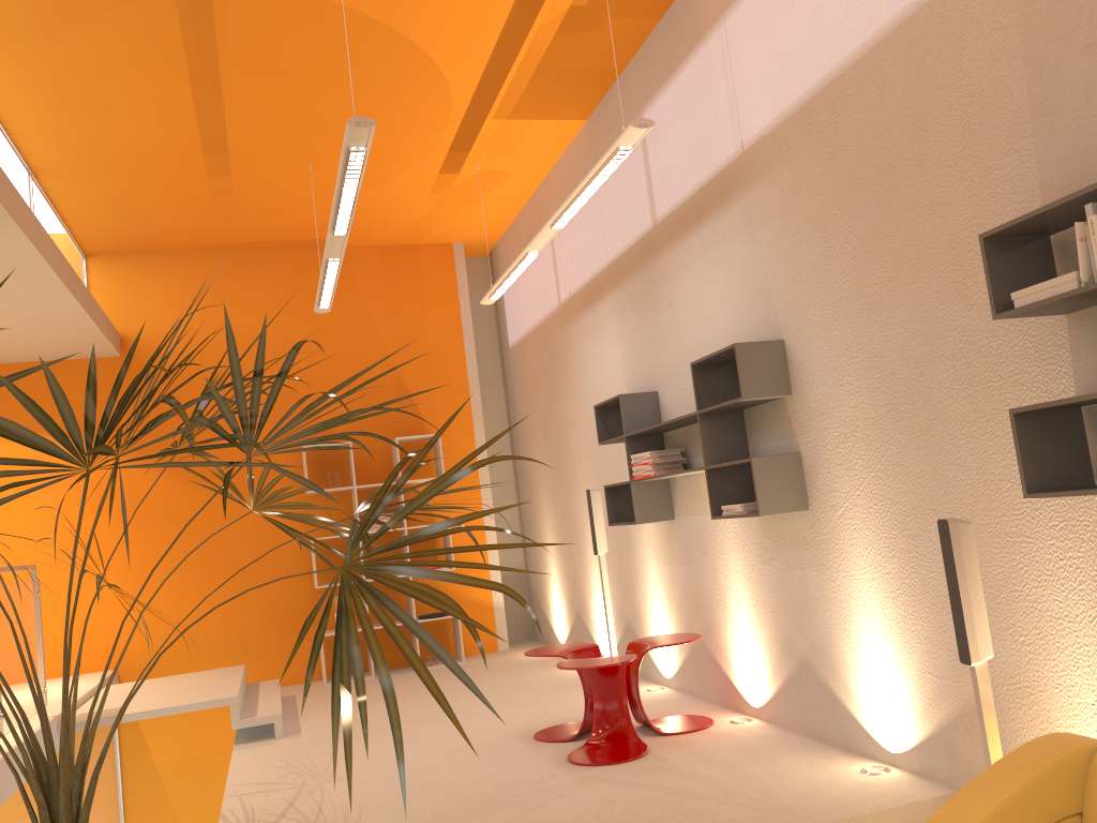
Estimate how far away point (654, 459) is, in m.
5.522
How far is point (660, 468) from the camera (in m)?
5.507
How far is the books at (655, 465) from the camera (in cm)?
551.9
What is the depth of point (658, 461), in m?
5.514
